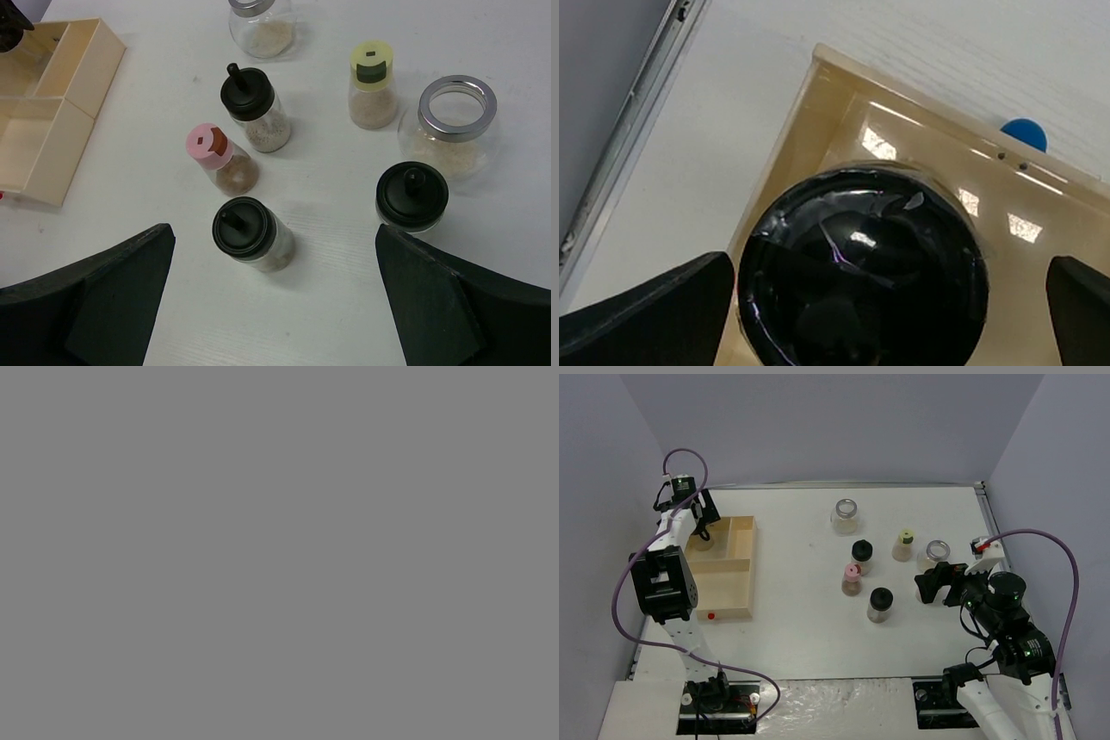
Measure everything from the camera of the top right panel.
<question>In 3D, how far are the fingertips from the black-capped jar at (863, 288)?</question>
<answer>Roughly 3.4 cm</answer>
